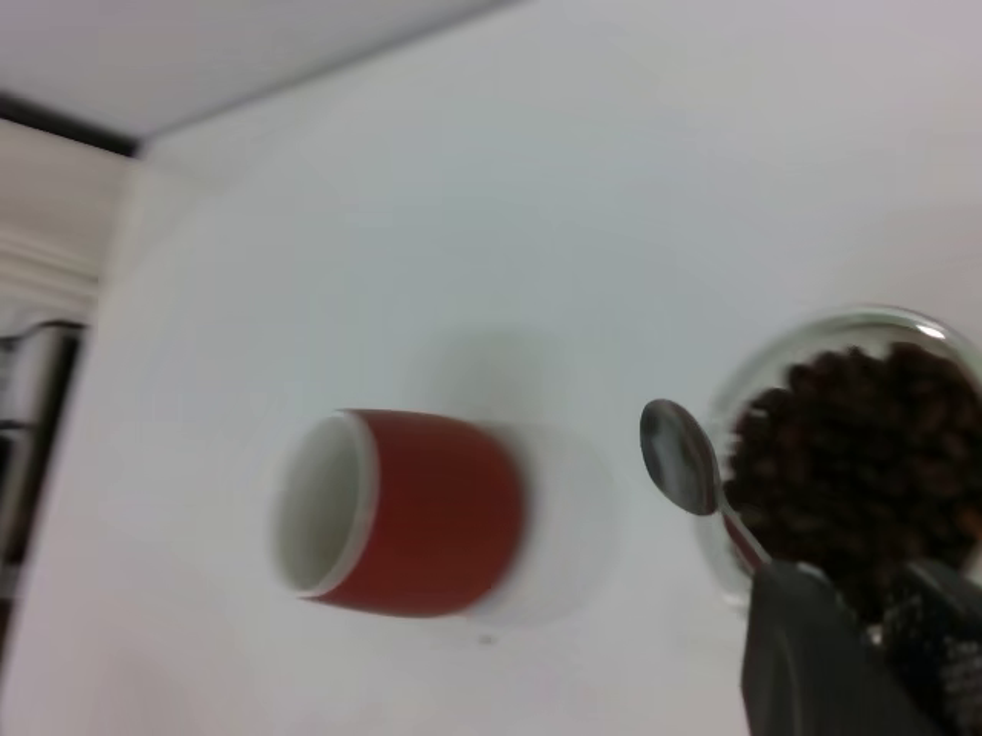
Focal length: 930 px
<question>Tell me if the cup is wider than 1.8 inches. Yes or no?</question>
<answer>yes</answer>
<question>Give the 3D distance separating the spoon at x=677, y=448 and the cup at x=401, y=512. (in inches)</question>
<answer>7.0 inches</answer>
<question>What distance separates the cup from the camera? (in inches)</question>
<answer>14.5 inches</answer>
